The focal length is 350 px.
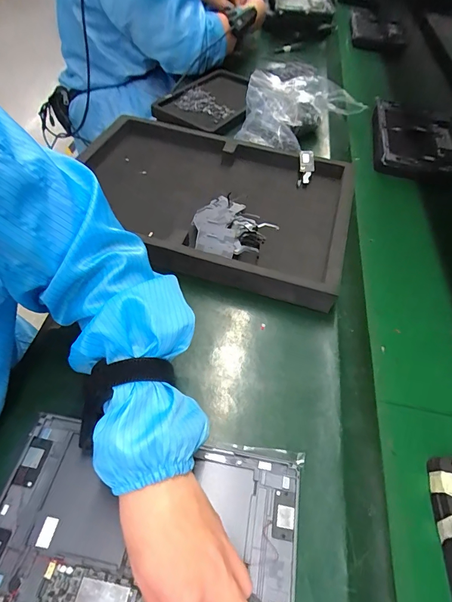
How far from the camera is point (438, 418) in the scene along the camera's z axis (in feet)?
1.29

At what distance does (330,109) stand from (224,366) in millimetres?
635

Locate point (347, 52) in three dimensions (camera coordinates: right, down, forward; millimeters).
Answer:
(395, -809, 1145)

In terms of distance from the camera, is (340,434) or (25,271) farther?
(340,434)

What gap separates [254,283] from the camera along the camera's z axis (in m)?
0.44

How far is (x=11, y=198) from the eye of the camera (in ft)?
0.82

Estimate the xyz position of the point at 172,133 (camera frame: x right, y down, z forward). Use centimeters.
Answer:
(-9.5, -29.8, 62.7)

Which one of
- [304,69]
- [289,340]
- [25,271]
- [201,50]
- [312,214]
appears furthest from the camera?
[304,69]

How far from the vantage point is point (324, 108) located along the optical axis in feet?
2.31

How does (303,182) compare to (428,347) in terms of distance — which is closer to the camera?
(428,347)

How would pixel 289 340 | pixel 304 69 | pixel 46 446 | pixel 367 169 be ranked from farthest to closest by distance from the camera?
pixel 304 69, pixel 367 169, pixel 289 340, pixel 46 446

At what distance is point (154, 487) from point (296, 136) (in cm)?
60.5

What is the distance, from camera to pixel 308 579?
28.3 cm

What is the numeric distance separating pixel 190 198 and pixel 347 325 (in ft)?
0.98

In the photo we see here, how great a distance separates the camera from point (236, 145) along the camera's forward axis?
599mm

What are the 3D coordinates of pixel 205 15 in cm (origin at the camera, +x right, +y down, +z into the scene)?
(-4.3, -59.9, 73.9)

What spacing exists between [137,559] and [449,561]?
0.26 meters

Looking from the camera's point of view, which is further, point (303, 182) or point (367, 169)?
point (367, 169)

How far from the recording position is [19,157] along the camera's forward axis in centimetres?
25.6

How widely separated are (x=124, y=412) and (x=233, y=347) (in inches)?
7.09

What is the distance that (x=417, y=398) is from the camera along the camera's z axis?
1.327ft

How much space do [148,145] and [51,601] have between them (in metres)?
0.60

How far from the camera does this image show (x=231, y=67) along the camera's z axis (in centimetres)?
83.3
